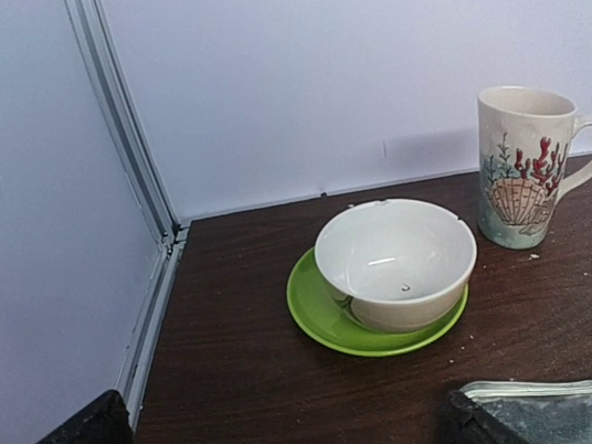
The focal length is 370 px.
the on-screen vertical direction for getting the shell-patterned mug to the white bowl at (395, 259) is down
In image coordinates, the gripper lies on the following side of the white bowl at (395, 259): left.
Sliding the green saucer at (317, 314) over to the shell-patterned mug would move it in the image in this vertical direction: up.
